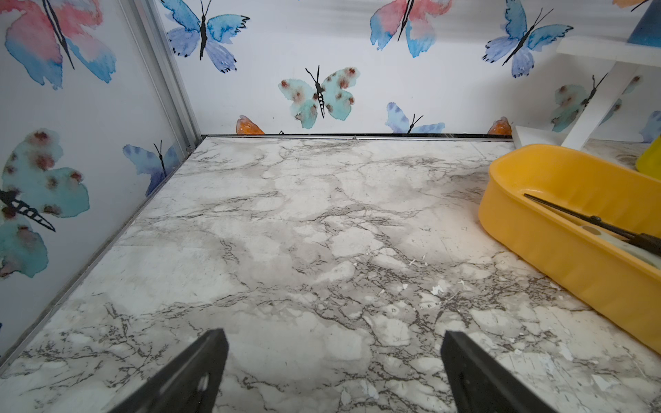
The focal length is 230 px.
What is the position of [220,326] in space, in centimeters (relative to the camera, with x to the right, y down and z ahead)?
(-9.5, 9.1, 19.4)

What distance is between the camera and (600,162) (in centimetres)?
26.8

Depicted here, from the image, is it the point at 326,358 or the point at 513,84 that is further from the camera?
the point at 513,84

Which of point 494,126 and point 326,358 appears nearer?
point 326,358

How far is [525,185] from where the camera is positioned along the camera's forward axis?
318mm

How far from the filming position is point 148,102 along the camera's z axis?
397 mm

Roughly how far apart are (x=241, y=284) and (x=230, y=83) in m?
0.358

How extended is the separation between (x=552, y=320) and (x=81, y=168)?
55.6cm

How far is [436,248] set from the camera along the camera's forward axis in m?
0.258

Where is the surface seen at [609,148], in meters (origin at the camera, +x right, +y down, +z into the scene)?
(0.489, -0.103, 0.411)

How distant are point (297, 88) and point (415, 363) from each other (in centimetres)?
43.0

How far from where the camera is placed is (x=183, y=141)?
0.456 metres

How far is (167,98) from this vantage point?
411 mm

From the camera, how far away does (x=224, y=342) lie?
14.7 centimetres

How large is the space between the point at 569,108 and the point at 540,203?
1.113ft

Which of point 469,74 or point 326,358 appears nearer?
point 326,358

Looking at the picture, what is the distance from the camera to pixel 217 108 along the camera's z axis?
44.5 centimetres
